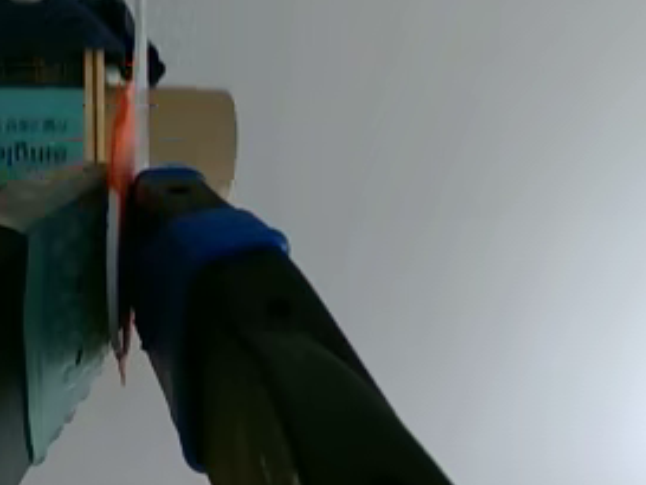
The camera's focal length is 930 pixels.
Who is nearer to the camera, the spot at pixel (360,105) or the spot at pixel (526,396)?
The spot at pixel (360,105)
camera to the spot at pixel (476,166) distance pls
No need to be exact.
1.3m
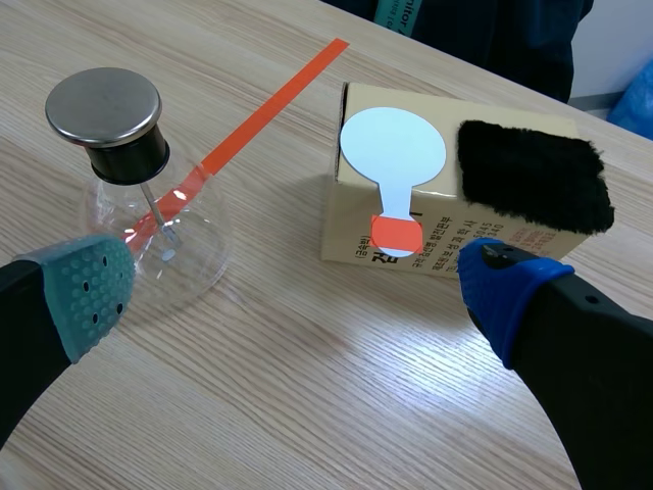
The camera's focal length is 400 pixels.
Who is nearer to the camera, the spot at pixel (325,473) or the spot at pixel (294,324)?
The spot at pixel (325,473)
camera to the spot at pixel (197,97) distance pls
No need to be exact.
0.4m
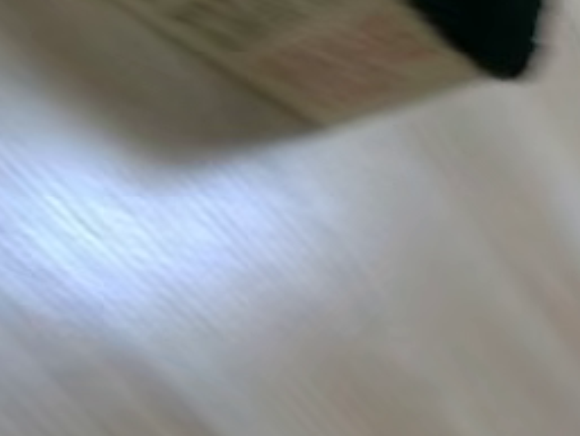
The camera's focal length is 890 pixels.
Who is nearer to the camera, the spot at pixel (524,143) or the spot at pixel (141,193)?
The spot at pixel (141,193)
camera to the spot at pixel (335,227) distance pls
No need to be exact.
0.4m
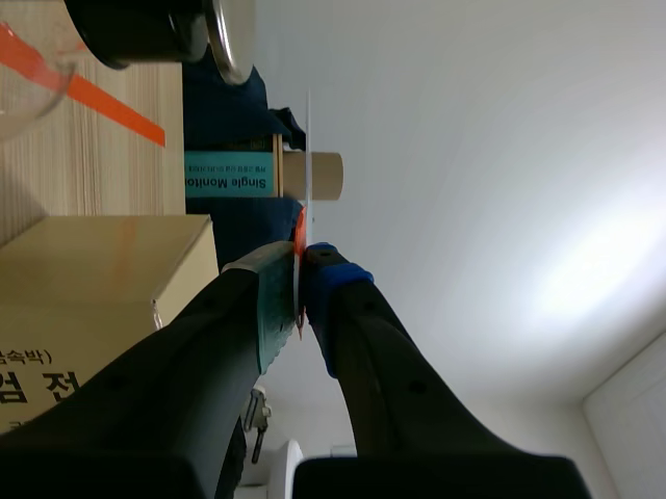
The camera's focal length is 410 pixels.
Who is nearer to the camera, the spot at pixel (380,163) or the spot at pixel (106,163)?
The spot at pixel (106,163)
camera to the spot at pixel (133,207) distance pls
No need to be exact.
0.4m
